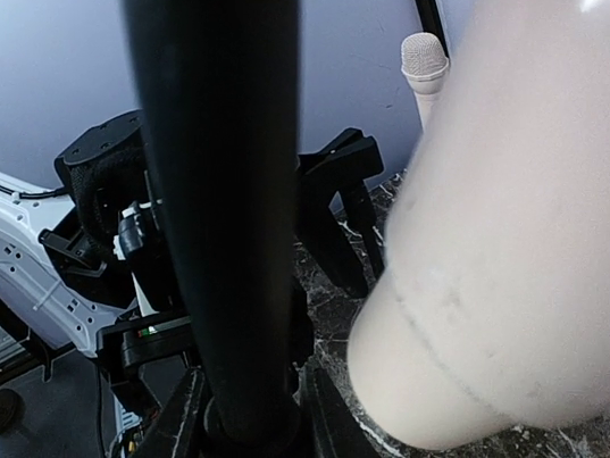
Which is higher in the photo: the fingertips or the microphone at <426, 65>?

The microphone at <426, 65>.

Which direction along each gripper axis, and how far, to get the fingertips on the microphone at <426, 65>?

Right: 16.6cm / up: 4.7cm / forward: 29.4cm.

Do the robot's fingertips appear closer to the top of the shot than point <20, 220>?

No.

